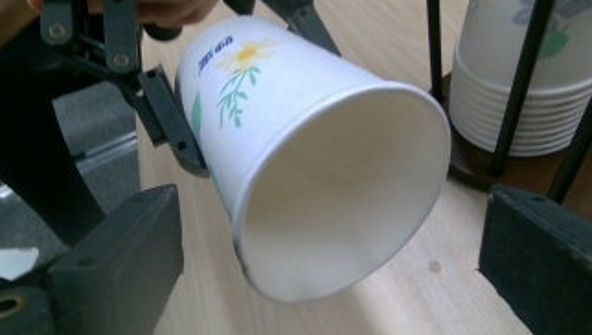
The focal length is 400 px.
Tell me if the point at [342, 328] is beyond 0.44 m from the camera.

No.

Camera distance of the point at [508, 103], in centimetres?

About 17.6 cm.

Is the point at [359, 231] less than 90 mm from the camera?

No.

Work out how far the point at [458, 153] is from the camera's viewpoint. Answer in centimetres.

About 22.7 cm.

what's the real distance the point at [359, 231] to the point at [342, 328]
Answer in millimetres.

About 81 mm.

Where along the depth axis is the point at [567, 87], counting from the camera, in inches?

About 7.1 in.

